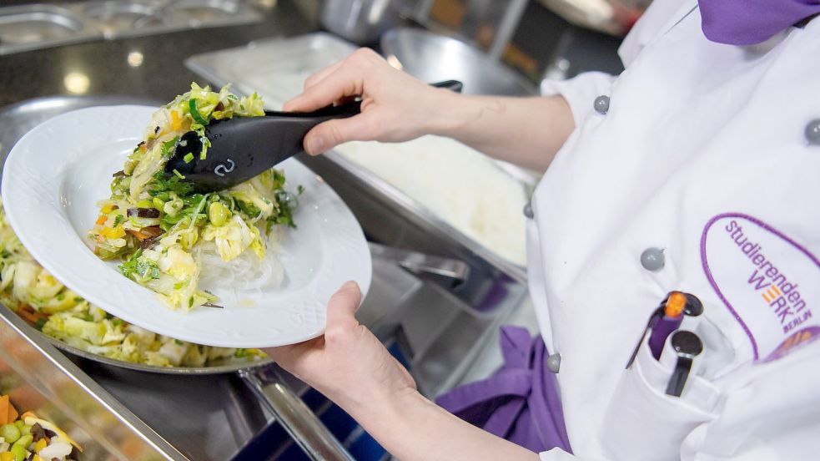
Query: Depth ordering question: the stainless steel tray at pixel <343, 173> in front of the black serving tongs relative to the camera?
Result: No
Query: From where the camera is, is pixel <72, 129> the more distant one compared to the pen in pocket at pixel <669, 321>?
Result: Yes
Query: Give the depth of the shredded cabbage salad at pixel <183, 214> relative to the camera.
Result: 56.8 centimeters
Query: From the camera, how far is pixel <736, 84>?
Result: 55.3 centimeters
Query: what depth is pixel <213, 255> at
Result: 57.3 centimeters
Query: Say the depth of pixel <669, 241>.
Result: 53.1 centimeters
